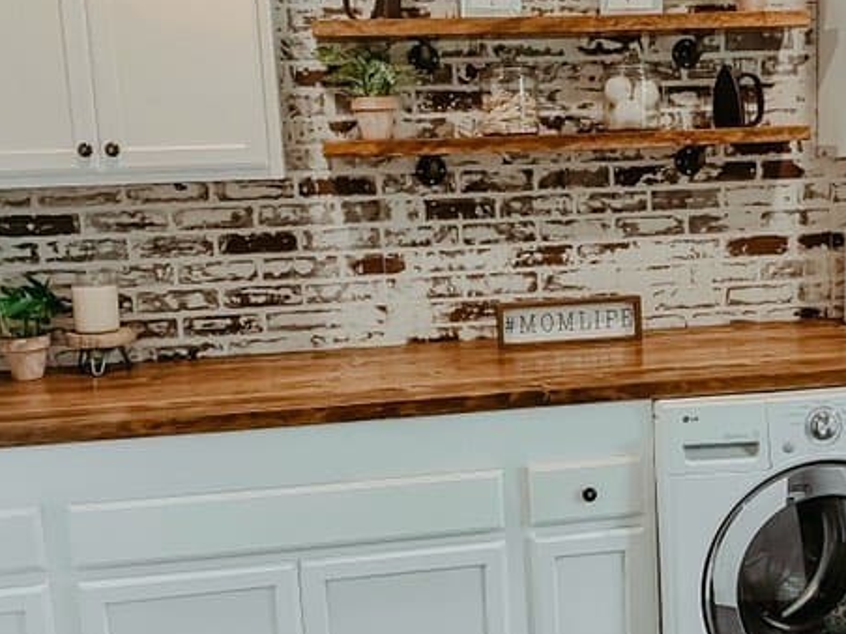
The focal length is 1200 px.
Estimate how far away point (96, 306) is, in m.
2.79
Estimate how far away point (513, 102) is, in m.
2.90
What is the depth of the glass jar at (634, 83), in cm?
293.6
